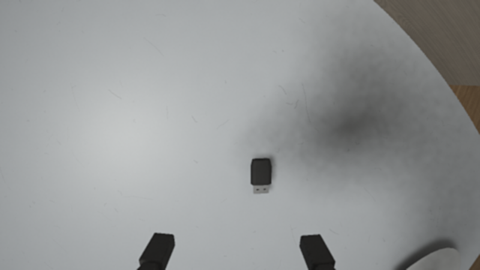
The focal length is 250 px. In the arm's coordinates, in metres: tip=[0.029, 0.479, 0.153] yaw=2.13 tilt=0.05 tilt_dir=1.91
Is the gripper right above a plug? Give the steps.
Plug: pixel (261, 175)
Spot straight below the gripper: (231, 171)
Offset right in the picture ≈ 0.026 m
Offset up in the picture ≈ -0.001 m
Picture right, in the arm's axes = (cos(yaw), sin(yaw)) = (cos(2.13), sin(2.13)) = (-0.531, 0.848)
Picture up, in the arm's axes = (-sin(yaw), cos(yaw)) = (-0.848, -0.531)
Move = offset right · picture right + offset up · picture up = 0.026 · (-0.531, 0.848) + (-0.001) · (-0.848, -0.531) = (-0.013, 0.023) m
Goal = tip + move = (0.029, 0.479) + (-0.013, 0.023) = (0.016, 0.502) m
Length of the move = √((-0.013)² + 0.023²) = 0.026 m
Lined up (within 0.02 m)? 0.026 ≥ 0.02, so no
